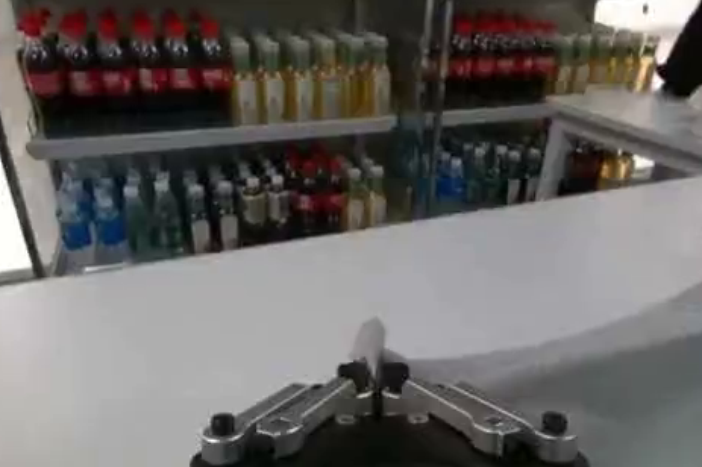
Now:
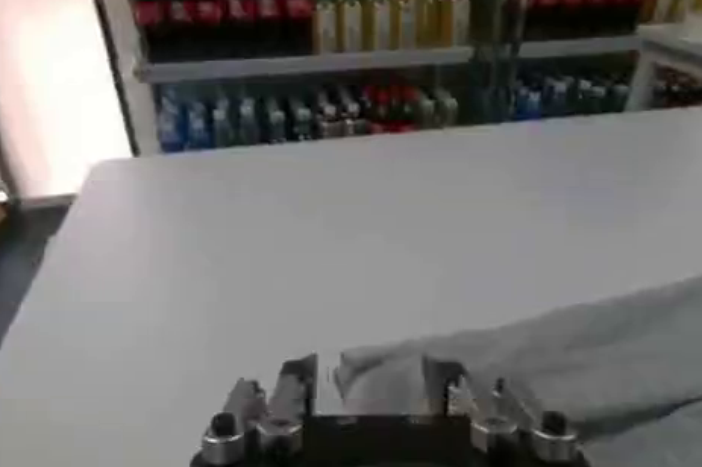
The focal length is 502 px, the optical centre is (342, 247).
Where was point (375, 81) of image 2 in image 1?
[298, 148]
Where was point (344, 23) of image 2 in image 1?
[266, 94]
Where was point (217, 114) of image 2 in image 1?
[128, 191]
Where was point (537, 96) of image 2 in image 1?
[459, 161]
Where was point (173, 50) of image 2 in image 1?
[74, 124]
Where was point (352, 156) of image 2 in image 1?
[302, 268]
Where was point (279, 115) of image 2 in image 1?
[198, 190]
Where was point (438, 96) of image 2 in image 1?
[364, 164]
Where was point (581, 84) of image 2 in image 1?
[498, 149]
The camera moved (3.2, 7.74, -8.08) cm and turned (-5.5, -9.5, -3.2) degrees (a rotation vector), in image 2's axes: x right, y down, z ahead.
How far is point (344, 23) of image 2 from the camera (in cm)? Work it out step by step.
Match in image 1: (266, 94)
Lens distortion: small
Corrected for the turn = (266, 94) rotated by (5.5, 9.5, 3.2) degrees = (359, 40)
Shift in y = 40 - 23 = 17 px
Pixels from centre = 40 - 247 = -207 px
Depth = (focal length * move down - pixels from centre * move ahead) / shift = (502 * 7.74 - (-207) * (-8.08)) / 17 = (3885.48 - 1672.56) / 17 = 2212.92 / 17 = 130.2 cm
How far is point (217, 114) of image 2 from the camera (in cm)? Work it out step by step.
Match in image 1: (128, 191)
Lens distortion: small
Corrected for the turn = (128, 191) rotated by (5.5, 9.5, 3.2) degrees = (223, 137)
Shift in y = 137 - 114 = 23 px
Pixels from centre = 137 - 247 = -110 px
Depth = (focal length * move down - pixels from centre * move ahead) / shift = (502 * 7.74 - (-110) * (-8.08)) / 23 = (3885.48 - 888.8) / 23 = 2996.68 / 23 = 130.3 cm
